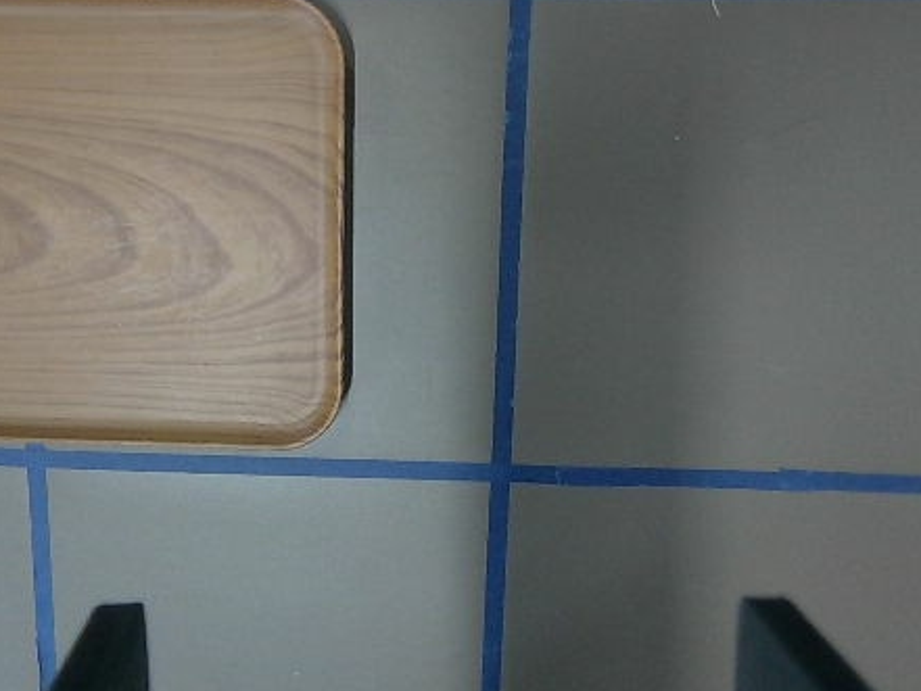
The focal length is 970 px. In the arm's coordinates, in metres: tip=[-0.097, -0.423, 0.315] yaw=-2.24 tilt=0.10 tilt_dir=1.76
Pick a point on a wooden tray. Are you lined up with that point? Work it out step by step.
Wooden tray: pixel (28, 211)
Spot straight below the gripper: (430, 273)
Gap right in the image ≈ -0.200 m
Gap up in the image ≈ 0.032 m
Image right, in the arm's axes = (cos(yaw), sin(yaw)) = (cos(-2.24), sin(-2.24)) = (-0.620, -0.784)
Image up, in the arm's axes = (-sin(yaw), cos(yaw)) = (0.784, -0.620)
Move = gap right × image right + gap up × image up = -0.200 × (-0.620, -0.784) + 0.032 × (0.784, -0.620) = (0.149, 0.137) m
New position = tip + move = (-0.097, -0.423) + (0.149, 0.137) = (0.052, -0.286) m
Distance to move = √(0.149² + 0.137²) = 0.202 m
Lined up (within 0.02 m)? 0.202 ≥ 0.02, so no
